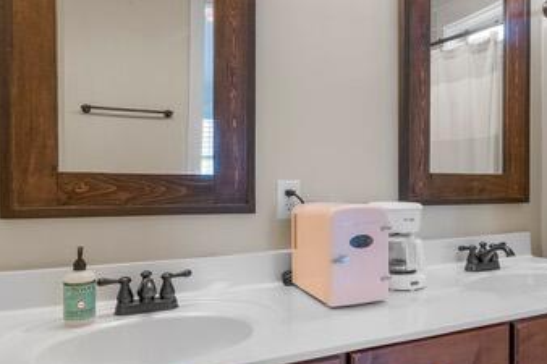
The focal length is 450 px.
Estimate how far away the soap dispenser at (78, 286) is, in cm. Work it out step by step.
Opposite edges: (79, 246), (79, 325)
Real span ≈ 17.3 cm
Span in the image = 325 - 246 = 79 px
Distance = focal length × real span / span in the image = 450 × 17.3 / 79 = 98.5 cm
